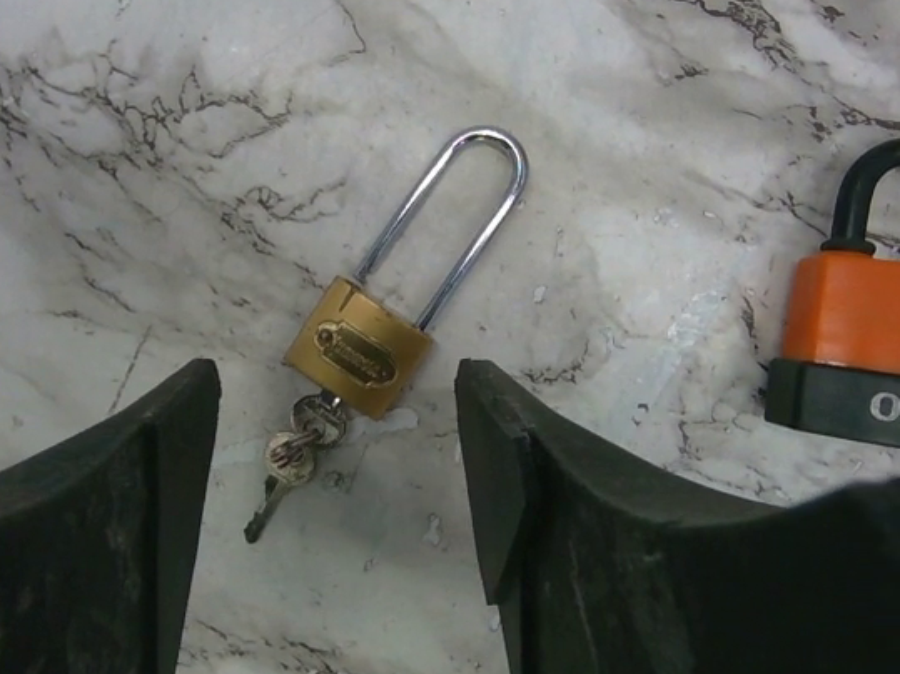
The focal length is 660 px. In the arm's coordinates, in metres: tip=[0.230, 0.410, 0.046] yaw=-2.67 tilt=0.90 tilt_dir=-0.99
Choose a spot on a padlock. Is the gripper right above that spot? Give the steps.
Padlock: at (356, 347)
Spot straight below the gripper: (349, 365)
Offset right in the picture ≈ 0.002 m
Offset up in the picture ≈ 0.004 m
Picture right, in the arm's axes = (cos(yaw), sin(yaw)) = (cos(-2.67), sin(-2.67)) = (-0.891, -0.454)
Picture up, in the arm's axes = (-sin(yaw), cos(yaw)) = (0.454, -0.891)
Move = offset right × picture right + offset up × picture up = 0.002 × (-0.891, -0.454) + 0.004 × (0.454, -0.891) = (0.000, -0.004) m
Target = tip + move = (0.230, 0.410) + (0.000, -0.004) = (0.230, 0.406) m
Distance to move = √(0.000² + (-0.004)²) = 0.004 m
Lined up (within 0.02 m)? 0.004 < 0.02, so yes
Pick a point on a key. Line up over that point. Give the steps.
Key: at (293, 472)
Spot straight below the gripper: (349, 365)
Offset right in the picture ≈ -0.017 m
Offset up in the picture ≈ -0.029 m
Picture right, in the arm's axes = (cos(yaw), sin(yaw)) = (cos(-2.67), sin(-2.67)) = (-0.891, -0.454)
Picture up, in the arm's axes = (-sin(yaw), cos(yaw)) = (0.454, -0.891)
Move = offset right × picture right + offset up × picture up = -0.017 × (-0.891, -0.454) + (-0.029) × (0.454, -0.891) = (0.002, 0.034) m
Target = tip + move = (0.230, 0.410) + (0.002, 0.034) = (0.232, 0.444) m
Distance to move = √(0.002² + 0.034²) = 0.034 m
Lined up before the move (within 0.02 m)? 0.034 ≥ 0.02, so no
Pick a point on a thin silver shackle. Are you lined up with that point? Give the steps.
Thin silver shackle: at (493, 137)
Spot straight below the gripper: (349, 365)
Offset right in the picture ≈ 0.036 m
Offset up in the picture ≈ 0.058 m
Picture right, in the arm's axes = (cos(yaw), sin(yaw)) = (cos(-2.67), sin(-2.67)) = (-0.891, -0.454)
Picture up, in the arm's axes = (-sin(yaw), cos(yaw)) = (0.454, -0.891)
Move = offset right × picture right + offset up × picture up = 0.036 × (-0.891, -0.454) + 0.058 × (0.454, -0.891) = (-0.006, -0.068) m
Target = tip + move = (0.230, 0.410) + (-0.006, -0.068) = (0.224, 0.342) m
Distance to move = √((-0.006)² + (-0.068)²) = 0.068 m
Lined up (within 0.02 m)? 0.068 ≥ 0.02, so no
